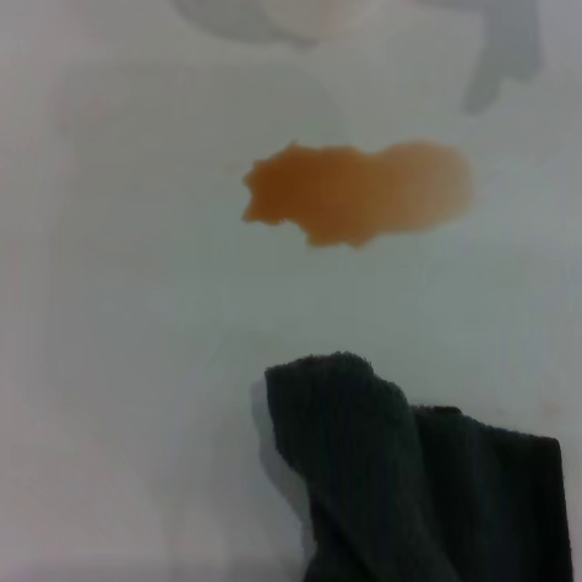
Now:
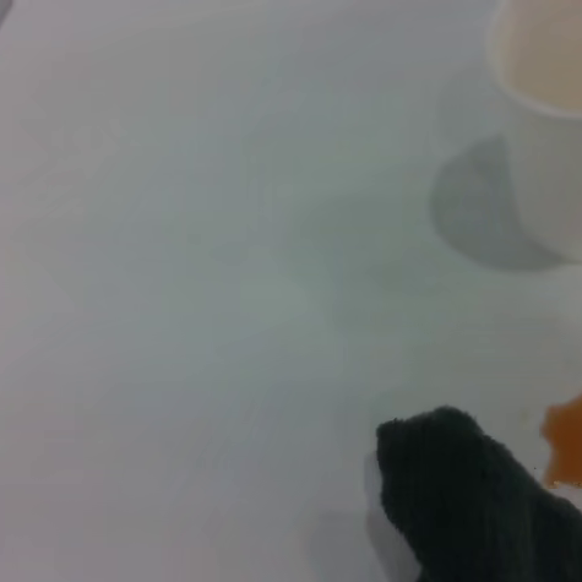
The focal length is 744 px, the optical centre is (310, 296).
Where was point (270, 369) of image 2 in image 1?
out of view
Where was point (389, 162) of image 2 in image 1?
out of view
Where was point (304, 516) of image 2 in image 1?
[13, 247]
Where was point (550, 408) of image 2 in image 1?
[255, 160]
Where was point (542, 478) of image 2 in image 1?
[240, 216]
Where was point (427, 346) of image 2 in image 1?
[149, 102]
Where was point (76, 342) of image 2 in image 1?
out of view
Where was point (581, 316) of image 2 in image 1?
[292, 85]
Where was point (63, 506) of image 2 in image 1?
out of view
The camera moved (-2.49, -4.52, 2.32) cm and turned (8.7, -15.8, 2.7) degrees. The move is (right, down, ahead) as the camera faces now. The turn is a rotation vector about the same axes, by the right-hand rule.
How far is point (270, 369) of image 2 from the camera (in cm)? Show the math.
Match in image 1: out of view, so can't triangulate
Depth ≈ 27.7 cm
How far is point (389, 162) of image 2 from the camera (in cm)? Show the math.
Match in image 1: out of view, so can't triangulate
Depth ≈ 32.1 cm
